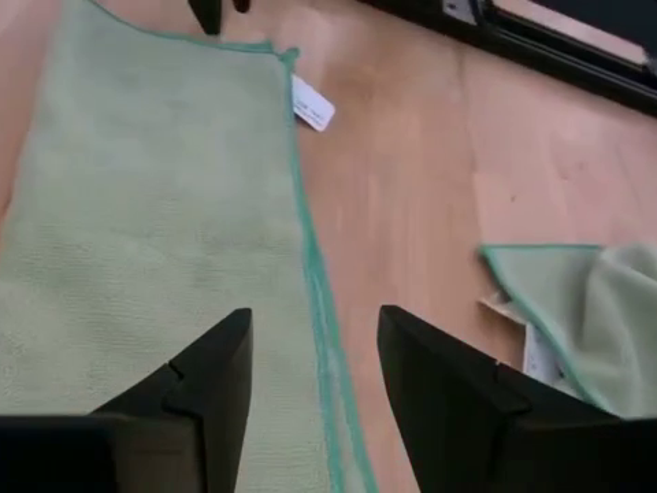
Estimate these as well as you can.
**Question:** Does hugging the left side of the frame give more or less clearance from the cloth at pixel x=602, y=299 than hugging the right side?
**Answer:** more

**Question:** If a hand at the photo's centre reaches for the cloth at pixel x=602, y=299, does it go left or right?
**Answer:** right

